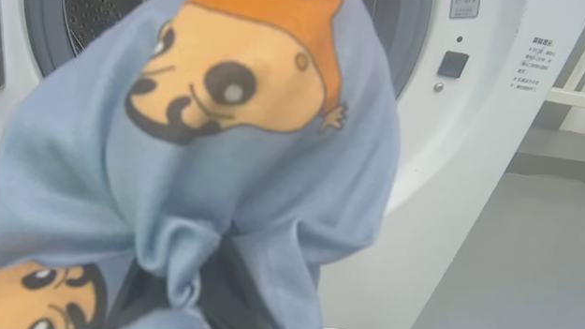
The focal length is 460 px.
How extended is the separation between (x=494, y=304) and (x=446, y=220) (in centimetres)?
48.2

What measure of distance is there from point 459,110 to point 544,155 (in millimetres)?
1213

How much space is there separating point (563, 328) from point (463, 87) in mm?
654

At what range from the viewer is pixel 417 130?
1.484ft

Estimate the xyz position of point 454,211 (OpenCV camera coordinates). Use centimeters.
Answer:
(15.5, 4.6, 49.4)

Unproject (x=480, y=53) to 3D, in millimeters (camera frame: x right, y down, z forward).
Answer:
(155, -93, 422)

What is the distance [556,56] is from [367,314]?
31.8 centimetres

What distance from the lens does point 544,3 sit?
394 millimetres

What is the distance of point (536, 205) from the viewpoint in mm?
1314

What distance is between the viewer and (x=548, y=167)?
152.4 centimetres

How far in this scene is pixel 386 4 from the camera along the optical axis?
0.393m

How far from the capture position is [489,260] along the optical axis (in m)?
1.020

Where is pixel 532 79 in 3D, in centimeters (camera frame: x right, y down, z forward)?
(19.8, -7.2, 43.1)

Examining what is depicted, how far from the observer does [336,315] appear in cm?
54.4

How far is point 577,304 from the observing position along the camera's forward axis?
0.966 meters

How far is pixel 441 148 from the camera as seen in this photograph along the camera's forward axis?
45.7 cm
